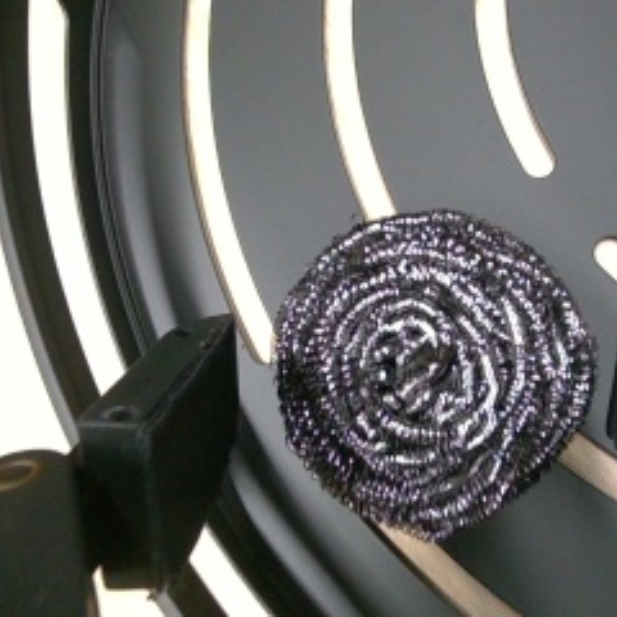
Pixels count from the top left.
<question>The scourer at (438, 368) less wide than 10 centimeters? Answer yes or no.</question>
<answer>Yes.</answer>
<question>What distance is the scourer at (438, 368) from the camera at?</question>
<answer>9.6 centimeters.</answer>
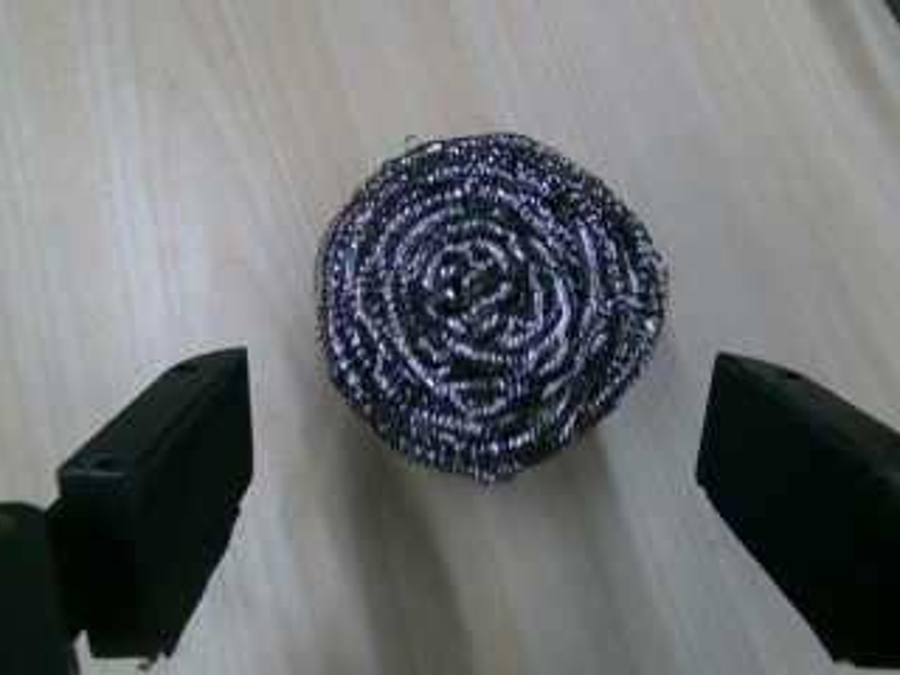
<question>The round steel wool scrubber at (493, 305) less wide than 3.8 centimeters? Answer yes or no.</question>
<answer>No.</answer>
<question>What distance is the round steel wool scrubber at (493, 305) from the camera at?</question>
<answer>9.4 centimeters.</answer>
